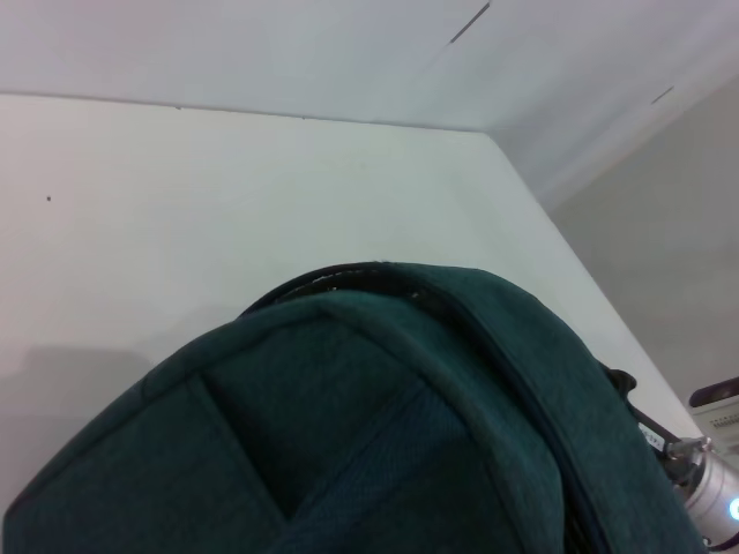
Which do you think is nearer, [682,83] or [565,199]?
[682,83]

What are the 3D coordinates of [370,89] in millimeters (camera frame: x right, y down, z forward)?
(6, -157, 578)

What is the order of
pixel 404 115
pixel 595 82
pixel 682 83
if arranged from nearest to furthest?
pixel 404 115, pixel 595 82, pixel 682 83

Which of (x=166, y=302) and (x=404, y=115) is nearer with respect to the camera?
(x=166, y=302)

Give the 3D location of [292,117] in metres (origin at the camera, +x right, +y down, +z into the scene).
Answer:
(-0.055, -0.129, 0.556)

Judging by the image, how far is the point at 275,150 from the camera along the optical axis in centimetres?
51.8

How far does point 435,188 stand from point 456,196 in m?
0.03

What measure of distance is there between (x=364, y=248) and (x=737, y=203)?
42.48 inches

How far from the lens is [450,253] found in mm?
626

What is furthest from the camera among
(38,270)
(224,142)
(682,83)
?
(682,83)

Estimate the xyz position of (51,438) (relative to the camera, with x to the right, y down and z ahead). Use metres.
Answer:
(-0.128, 0.065, 0.293)

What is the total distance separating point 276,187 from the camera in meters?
0.50

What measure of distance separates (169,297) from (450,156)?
0.43 m

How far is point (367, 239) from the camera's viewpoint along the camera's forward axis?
1.784ft

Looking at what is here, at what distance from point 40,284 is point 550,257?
0.58 m

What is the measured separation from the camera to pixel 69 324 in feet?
1.08

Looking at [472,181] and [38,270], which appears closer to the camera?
[38,270]

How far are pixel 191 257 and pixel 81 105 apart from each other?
4.28 inches

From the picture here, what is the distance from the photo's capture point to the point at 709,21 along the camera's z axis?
35.55 inches

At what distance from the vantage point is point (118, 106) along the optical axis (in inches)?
16.90

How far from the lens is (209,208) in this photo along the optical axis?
438mm

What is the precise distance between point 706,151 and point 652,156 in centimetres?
9.4

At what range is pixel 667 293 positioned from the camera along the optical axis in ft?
4.67
